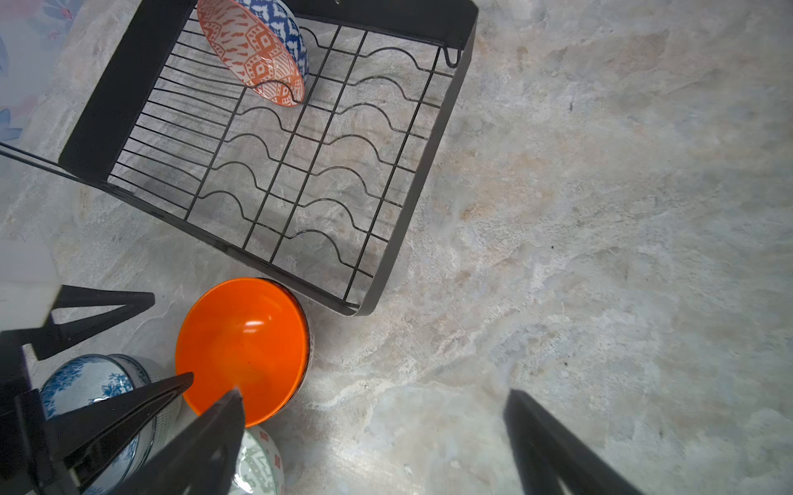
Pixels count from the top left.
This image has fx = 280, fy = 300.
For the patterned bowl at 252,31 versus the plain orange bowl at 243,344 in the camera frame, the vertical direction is up.
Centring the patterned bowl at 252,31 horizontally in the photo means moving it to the right.
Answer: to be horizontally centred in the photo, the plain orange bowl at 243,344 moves right.
